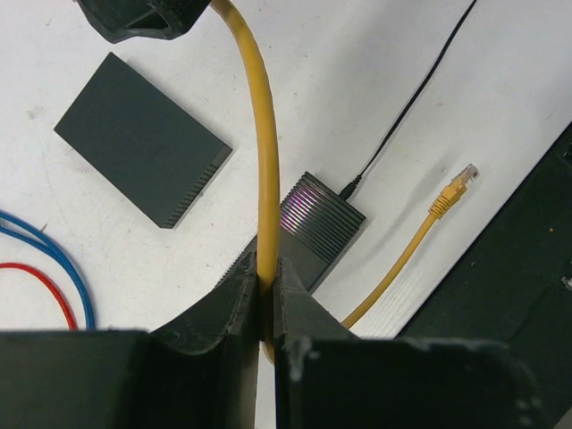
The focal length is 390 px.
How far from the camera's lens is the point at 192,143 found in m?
0.359

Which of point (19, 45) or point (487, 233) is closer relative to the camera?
point (487, 233)

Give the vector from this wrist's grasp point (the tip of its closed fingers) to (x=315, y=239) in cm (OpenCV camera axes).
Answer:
(3.1, 0.3, 17.9)

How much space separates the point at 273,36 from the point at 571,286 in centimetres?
34.1

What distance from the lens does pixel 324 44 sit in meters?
0.367

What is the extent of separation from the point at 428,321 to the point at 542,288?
0.095 metres

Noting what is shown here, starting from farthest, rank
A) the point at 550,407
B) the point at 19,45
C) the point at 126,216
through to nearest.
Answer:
the point at 19,45, the point at 126,216, the point at 550,407

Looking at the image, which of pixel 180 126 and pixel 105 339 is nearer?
pixel 105 339

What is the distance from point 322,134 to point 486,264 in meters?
0.182

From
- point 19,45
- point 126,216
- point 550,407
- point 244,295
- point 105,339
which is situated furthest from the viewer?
point 19,45

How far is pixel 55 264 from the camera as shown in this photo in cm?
40.6

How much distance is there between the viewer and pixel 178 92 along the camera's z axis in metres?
0.393

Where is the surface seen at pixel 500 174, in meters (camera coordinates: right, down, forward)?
(0.182, -0.034, 0.329)

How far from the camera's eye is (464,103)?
0.339 m

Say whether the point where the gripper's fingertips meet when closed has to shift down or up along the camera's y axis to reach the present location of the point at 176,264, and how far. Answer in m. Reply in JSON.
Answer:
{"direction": "down", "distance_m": 0.031}

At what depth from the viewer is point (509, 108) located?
33.1 cm

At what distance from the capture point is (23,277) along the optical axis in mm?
413

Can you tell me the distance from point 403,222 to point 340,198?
0.063m

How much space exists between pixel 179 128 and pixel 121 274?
0.525 ft

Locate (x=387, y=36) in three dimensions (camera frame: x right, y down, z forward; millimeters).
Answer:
(93, -163, 356)

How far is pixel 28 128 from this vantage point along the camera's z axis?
16.76 inches

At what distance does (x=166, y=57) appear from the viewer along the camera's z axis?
39.8cm

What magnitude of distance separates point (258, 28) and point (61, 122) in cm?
22.1

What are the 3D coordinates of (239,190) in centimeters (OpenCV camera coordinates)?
(-4.4, -2.3, 37.2)

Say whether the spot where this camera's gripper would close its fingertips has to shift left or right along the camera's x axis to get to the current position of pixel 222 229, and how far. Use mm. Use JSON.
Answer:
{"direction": "left", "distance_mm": 55}

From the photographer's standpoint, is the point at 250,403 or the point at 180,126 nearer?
the point at 250,403

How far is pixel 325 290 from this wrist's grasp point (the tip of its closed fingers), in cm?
21.1
